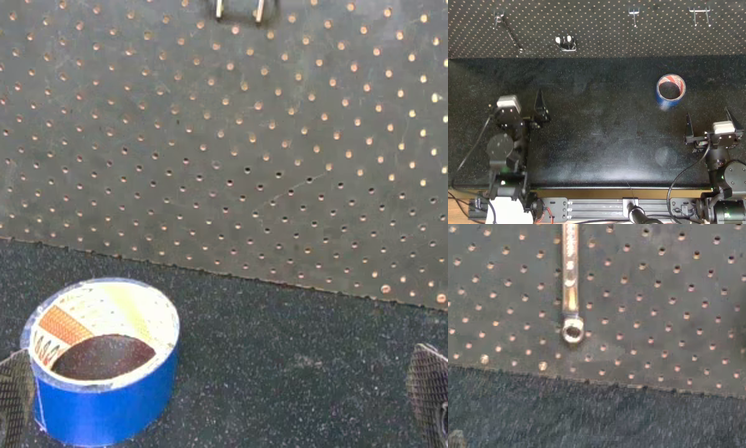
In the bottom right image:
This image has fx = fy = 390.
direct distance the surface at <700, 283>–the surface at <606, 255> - 7.6 cm
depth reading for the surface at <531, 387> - 35.6 cm
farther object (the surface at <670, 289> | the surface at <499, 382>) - The surface at <499, 382>
